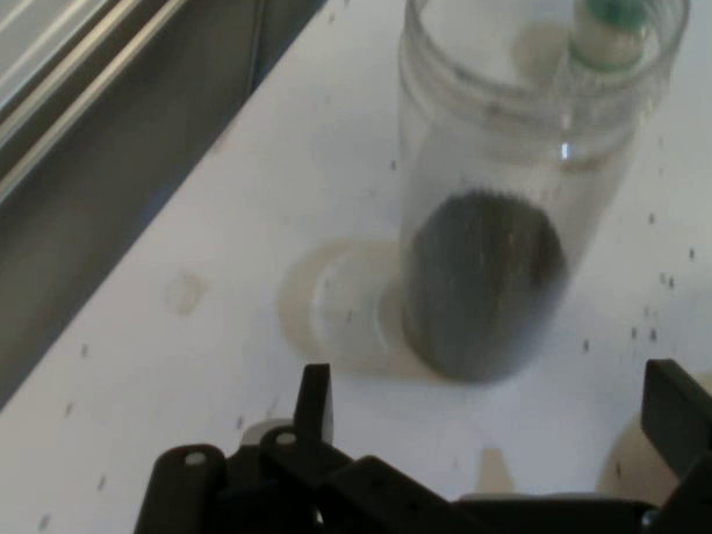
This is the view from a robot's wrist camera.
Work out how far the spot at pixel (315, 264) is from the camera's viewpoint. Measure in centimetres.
33.2 centimetres
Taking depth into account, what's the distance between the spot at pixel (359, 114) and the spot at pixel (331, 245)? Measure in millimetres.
79 millimetres
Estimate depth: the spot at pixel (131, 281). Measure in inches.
13.2 inches
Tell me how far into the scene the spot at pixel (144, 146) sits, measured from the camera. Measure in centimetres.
64.0 centimetres
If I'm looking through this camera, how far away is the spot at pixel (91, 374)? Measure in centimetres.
31.5 centimetres
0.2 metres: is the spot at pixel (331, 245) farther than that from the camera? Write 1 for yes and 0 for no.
1
